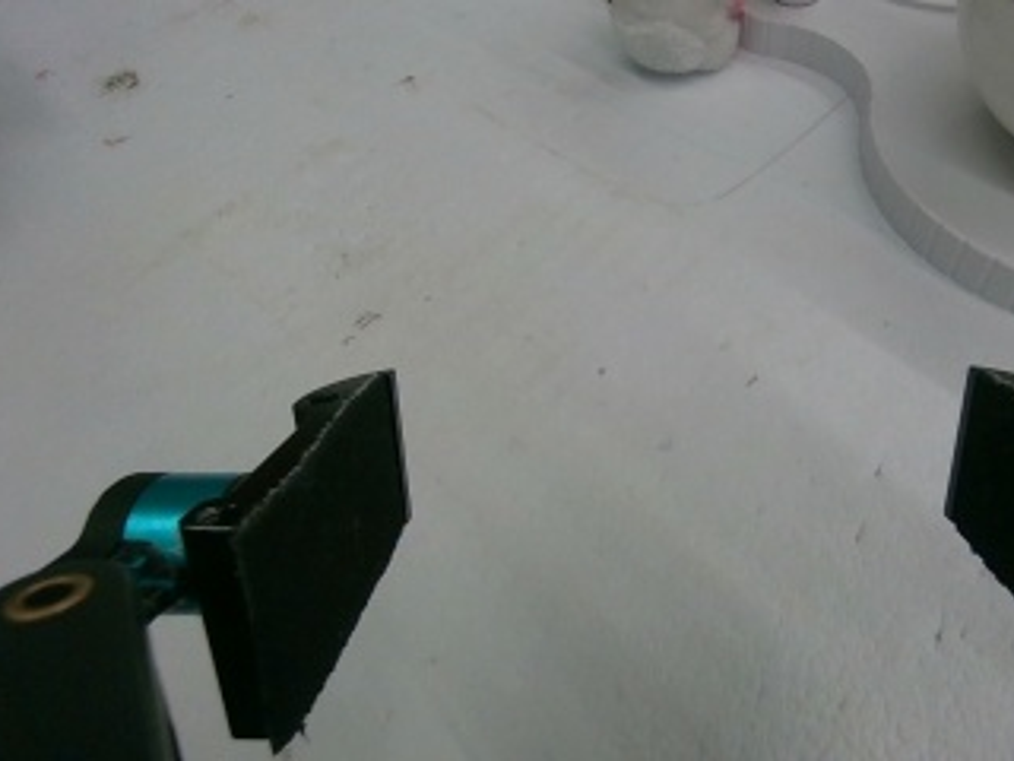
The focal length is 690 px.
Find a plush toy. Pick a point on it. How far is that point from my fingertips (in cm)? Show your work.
Where the fingertips would meet: pixel (658, 420), depth ≈ 11.2 cm
Plush toy: pixel (676, 33), depth ≈ 27.0 cm
Ahead = object depth − fingertip depth = 27.0 − 11.2 = 15.8 cm
Right of the fingertips ≈ 2.0 cm
Down from the fingertips ≈ -14.3 cm
Distance = √(ahead² + right² + down²) = √(15.8² + 2.0² + (-14.3)²) = 21.4 cm
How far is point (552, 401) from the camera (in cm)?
20.1
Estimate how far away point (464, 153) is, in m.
0.277
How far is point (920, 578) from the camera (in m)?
0.161
